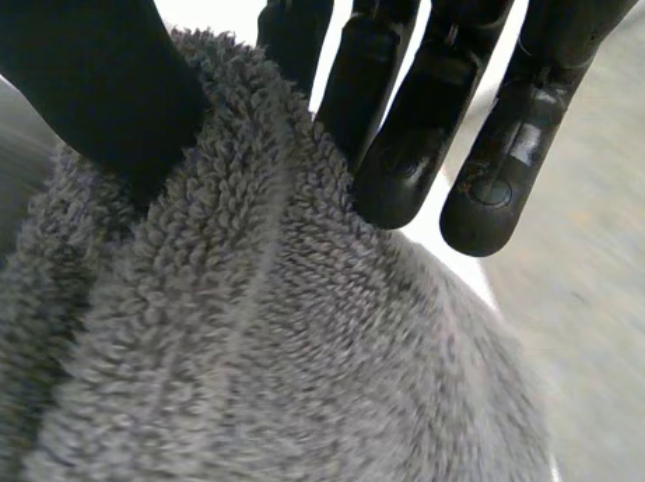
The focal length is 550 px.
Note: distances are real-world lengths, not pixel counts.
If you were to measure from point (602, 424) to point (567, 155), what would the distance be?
13.93 inches

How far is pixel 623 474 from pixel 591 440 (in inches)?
1.67

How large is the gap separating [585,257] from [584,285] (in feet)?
0.120

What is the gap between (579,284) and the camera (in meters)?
0.676

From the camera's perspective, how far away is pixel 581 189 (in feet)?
2.382

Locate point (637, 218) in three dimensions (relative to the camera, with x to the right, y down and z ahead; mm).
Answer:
(378, -27, 668)

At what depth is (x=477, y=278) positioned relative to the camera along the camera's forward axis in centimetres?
73.3

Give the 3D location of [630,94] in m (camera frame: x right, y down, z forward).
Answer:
(0.411, -0.196, 0.741)

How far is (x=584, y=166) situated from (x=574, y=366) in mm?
268

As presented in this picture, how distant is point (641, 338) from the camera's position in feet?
2.009

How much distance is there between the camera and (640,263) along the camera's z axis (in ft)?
2.119

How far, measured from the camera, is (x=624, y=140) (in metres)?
0.718

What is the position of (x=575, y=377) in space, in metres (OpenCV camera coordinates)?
(0.290, 0.157, 0.635)

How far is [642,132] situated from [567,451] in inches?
16.12

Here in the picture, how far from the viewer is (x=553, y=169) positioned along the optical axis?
0.763 metres

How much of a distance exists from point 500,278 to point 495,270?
14mm

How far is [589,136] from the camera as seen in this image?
75.0cm

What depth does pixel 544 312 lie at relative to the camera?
27.07 inches
